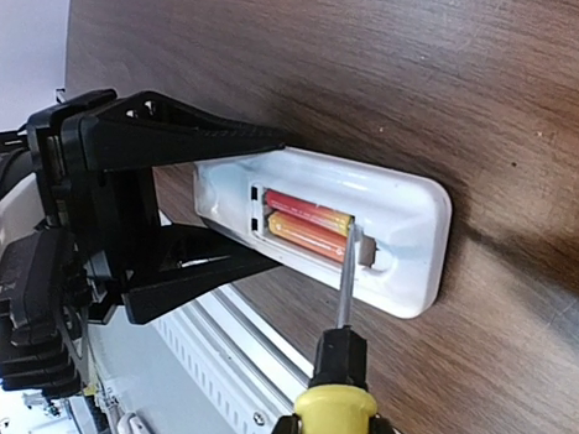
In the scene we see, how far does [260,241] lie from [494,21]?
122 millimetres

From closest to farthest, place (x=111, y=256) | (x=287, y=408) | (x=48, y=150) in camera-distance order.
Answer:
1. (x=48, y=150)
2. (x=111, y=256)
3. (x=287, y=408)

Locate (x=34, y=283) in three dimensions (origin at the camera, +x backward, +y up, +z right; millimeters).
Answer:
(-99, -18, -69)

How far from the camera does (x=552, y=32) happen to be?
93 millimetres

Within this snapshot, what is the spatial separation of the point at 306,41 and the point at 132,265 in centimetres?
12.7

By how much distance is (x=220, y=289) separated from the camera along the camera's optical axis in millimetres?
262

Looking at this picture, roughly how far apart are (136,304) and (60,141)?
77 millimetres

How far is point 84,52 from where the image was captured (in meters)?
0.45

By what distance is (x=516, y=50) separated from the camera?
102 millimetres

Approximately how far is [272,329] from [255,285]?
0.087 feet

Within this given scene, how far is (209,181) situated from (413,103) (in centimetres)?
9.9

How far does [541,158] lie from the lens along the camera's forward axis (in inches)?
4.10

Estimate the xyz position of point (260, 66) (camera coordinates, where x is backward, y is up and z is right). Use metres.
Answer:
(-0.192, 0.072, -0.015)

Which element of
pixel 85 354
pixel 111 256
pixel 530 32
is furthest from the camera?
pixel 111 256

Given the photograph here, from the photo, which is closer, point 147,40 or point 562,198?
point 562,198

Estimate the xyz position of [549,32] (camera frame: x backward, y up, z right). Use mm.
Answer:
(-93, 52, 72)

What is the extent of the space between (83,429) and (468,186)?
3318 mm

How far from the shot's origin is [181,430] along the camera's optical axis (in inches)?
16.26

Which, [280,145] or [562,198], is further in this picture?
[280,145]

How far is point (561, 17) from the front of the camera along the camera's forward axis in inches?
3.53

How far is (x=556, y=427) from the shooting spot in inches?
4.31

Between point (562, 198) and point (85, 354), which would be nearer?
point (562, 198)

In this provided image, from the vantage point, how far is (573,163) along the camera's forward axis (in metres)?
0.10
